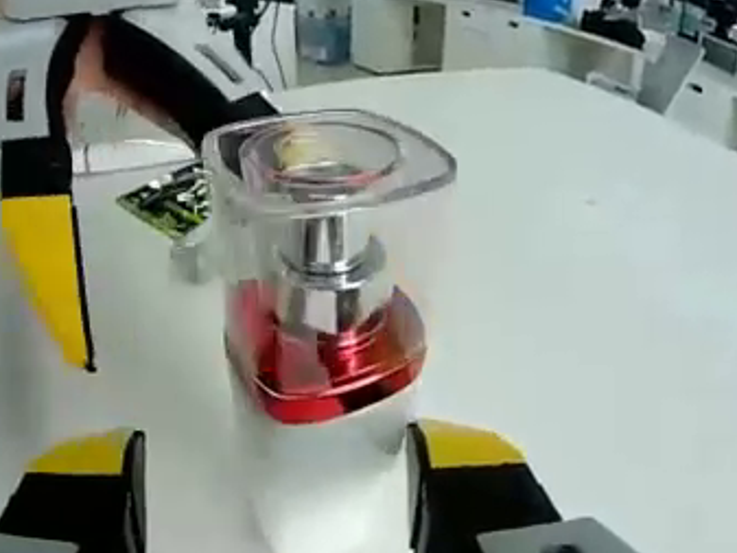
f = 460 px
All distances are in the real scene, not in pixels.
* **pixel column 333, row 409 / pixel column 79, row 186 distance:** 44.1 cm
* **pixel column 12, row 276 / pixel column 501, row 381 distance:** 35.5 cm
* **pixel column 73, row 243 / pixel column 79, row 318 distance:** 2.8 cm
